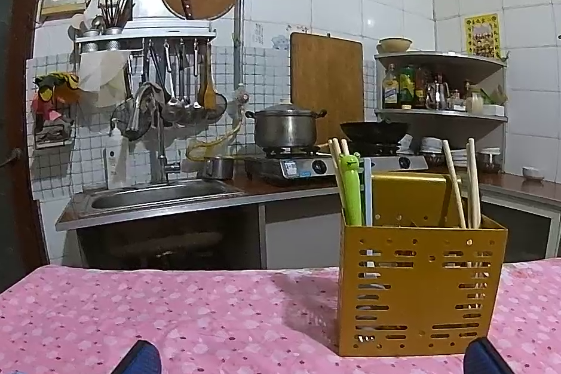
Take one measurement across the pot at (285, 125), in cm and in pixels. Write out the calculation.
Actual span ≈ 17.4 cm
Edges: (285, 102), (286, 148)
Span in the image = sqrt((286 - 285)^2 + (148 - 102)^2) = 46 px
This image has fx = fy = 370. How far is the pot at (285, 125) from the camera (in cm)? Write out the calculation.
Depth = focal length * actual span / span in the image = 370 * 17.4 / 46 = 140.0 cm
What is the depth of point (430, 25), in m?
2.012
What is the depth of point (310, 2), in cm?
159.1
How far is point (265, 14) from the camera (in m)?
1.498
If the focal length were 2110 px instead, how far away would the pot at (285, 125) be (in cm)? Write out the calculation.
Depth = focal length * actual span / span in the image = 2110 * 17.4 / 46 = 798.1 cm
